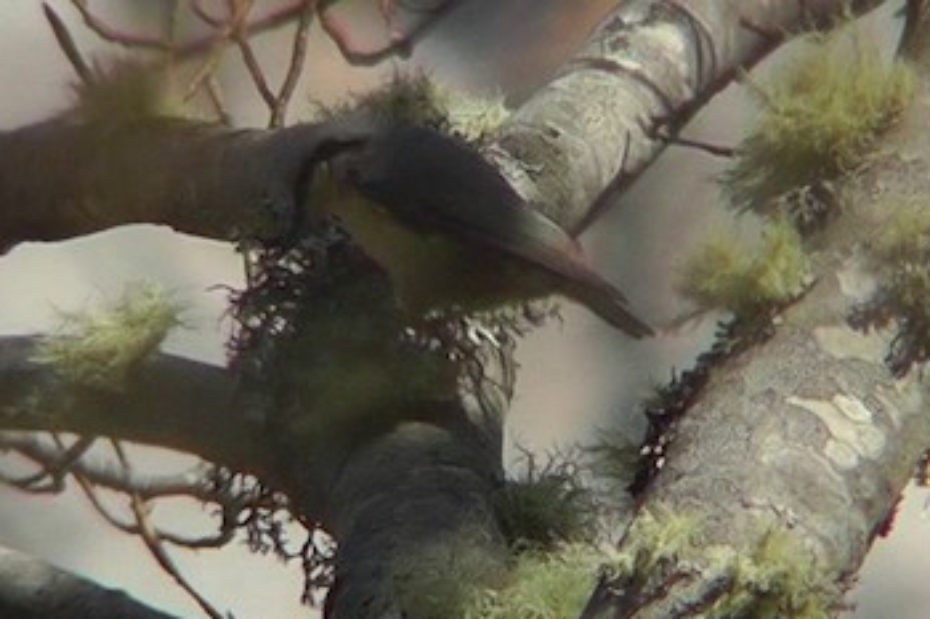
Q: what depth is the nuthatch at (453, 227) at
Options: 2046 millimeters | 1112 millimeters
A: 1112 millimeters
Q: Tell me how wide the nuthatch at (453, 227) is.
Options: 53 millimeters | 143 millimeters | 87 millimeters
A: 53 millimeters
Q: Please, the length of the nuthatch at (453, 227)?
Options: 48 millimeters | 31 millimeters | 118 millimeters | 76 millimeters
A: 118 millimeters
